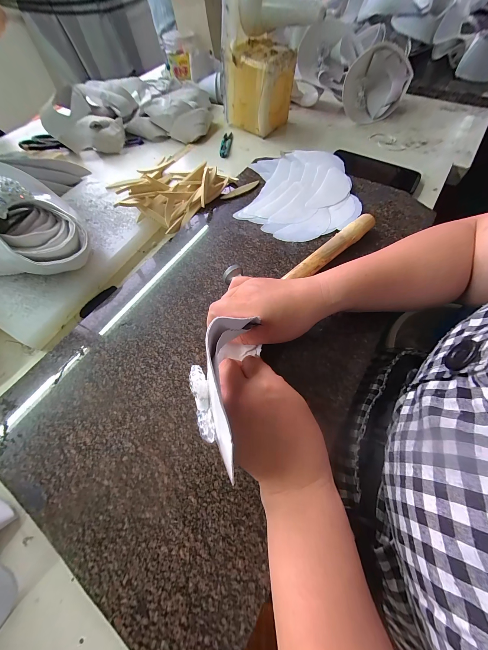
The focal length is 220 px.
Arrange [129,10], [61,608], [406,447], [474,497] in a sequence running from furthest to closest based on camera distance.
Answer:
[129,10] > [61,608] > [406,447] > [474,497]

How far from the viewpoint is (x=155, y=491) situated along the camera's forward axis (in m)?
0.216

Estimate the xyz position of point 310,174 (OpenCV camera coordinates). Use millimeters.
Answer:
(126, -286, 423)

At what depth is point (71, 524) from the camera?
208mm

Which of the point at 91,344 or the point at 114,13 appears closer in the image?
the point at 91,344

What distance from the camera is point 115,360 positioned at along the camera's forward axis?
0.276 metres

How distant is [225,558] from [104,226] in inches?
18.18

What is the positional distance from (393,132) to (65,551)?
919mm

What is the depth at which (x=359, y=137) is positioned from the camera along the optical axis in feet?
1.742

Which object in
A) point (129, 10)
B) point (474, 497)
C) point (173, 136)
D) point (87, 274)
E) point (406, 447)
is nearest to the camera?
point (474, 497)

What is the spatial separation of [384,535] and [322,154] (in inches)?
23.44

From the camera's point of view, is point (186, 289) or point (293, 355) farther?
point (186, 289)

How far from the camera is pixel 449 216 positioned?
0.778 metres

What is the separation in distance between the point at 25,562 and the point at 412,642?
1.174 feet

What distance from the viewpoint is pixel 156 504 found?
211mm

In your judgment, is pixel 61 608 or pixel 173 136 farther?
pixel 173 136

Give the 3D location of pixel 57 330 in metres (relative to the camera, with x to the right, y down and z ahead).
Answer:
(-0.263, 0.007, 0.315)

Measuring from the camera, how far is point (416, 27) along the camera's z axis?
0.636 meters

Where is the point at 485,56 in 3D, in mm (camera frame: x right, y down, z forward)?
(692, -767, 637)

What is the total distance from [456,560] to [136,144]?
0.801 meters

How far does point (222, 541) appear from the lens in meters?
0.198

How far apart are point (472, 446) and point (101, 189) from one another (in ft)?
1.917

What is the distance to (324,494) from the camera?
155 millimetres
